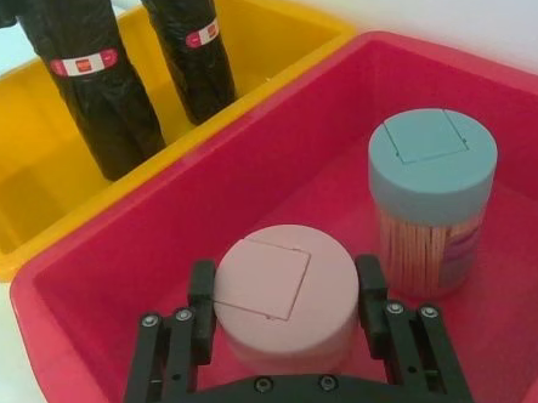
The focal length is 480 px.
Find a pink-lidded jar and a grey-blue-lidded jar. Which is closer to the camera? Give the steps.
Pink-lidded jar: at (277, 331), depth: about 15.3 cm
Grey-blue-lidded jar: at (430, 185), depth: about 17.4 cm
Compare the depths: 15.3 < 17.4
Closer to the camera: pink-lidded jar
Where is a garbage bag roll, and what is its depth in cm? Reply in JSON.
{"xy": [75, 26], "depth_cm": 24.1}
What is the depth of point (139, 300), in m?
0.235
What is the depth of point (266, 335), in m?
0.152
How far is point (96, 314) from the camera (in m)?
0.216
